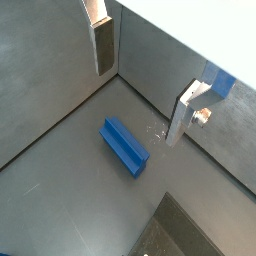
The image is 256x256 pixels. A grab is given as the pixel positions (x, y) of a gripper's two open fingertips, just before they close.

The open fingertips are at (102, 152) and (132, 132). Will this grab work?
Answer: Yes

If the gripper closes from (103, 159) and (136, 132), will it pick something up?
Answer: Yes

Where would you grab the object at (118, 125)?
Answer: [[112, 166], [135, 135]]

